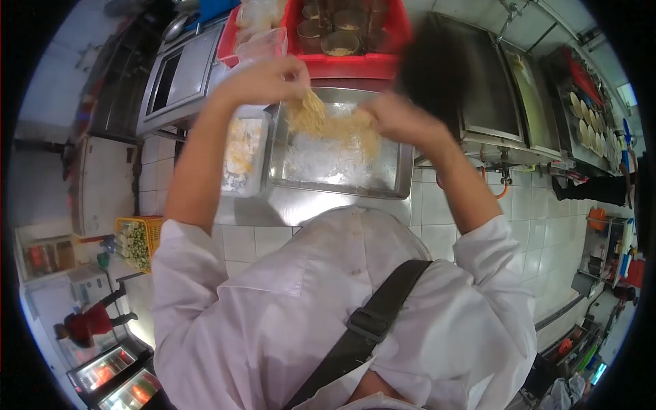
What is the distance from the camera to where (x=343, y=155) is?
557 millimetres

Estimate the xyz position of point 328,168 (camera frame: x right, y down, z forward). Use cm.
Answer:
(-0.3, -9.6, 56.1)

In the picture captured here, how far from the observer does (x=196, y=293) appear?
196 mm

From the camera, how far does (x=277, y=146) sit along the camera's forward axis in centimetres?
55.5

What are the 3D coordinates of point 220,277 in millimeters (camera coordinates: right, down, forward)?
(-144, 95, 237)

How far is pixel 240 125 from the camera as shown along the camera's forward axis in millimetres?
563

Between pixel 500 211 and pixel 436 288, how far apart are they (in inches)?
7.75

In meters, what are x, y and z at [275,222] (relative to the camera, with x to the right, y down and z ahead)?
(-0.149, 0.050, 0.567)

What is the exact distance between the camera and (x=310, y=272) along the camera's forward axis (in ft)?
0.728

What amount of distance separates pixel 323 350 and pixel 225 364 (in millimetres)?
92

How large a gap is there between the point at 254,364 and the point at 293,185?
0.475 m

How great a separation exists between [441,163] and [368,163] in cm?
29.8

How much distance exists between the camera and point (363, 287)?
0.681 feet

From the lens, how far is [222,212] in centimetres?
57.6

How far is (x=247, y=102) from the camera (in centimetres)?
23.1

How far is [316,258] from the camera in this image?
9.81 inches
